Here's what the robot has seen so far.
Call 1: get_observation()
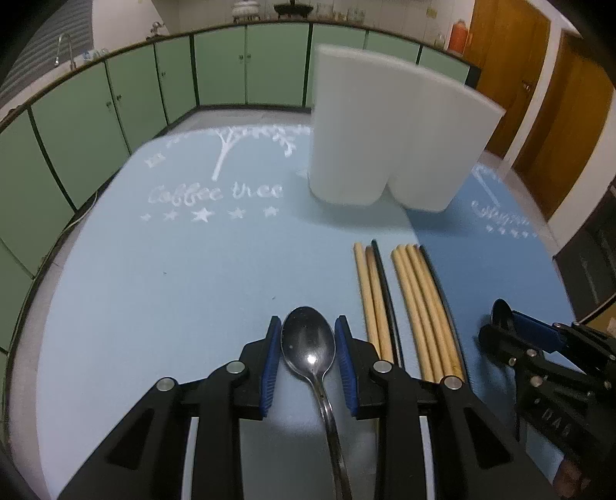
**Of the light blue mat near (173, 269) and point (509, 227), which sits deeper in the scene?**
point (509, 227)

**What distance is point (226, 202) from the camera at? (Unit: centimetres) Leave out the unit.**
18.5

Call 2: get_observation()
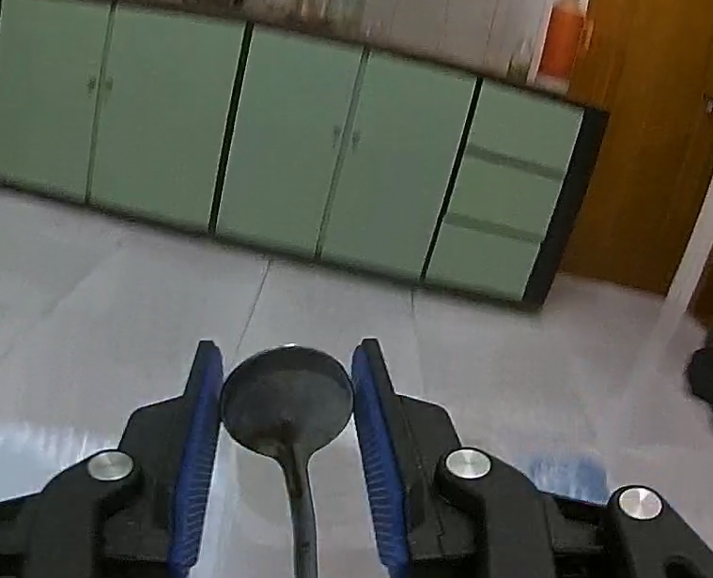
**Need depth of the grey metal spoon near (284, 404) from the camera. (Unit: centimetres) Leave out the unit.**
12.1

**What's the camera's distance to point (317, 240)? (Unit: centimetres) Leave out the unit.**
193.1

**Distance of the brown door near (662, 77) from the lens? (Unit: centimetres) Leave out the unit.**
218.9

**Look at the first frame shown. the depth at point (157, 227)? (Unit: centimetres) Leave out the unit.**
16.5

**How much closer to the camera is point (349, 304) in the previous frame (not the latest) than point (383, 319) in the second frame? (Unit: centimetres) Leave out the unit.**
164.7

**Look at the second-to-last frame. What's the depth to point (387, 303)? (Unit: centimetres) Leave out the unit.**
14.3

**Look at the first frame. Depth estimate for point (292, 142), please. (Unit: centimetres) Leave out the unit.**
24.6

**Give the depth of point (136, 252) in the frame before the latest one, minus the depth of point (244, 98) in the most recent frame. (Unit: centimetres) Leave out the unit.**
-156.5

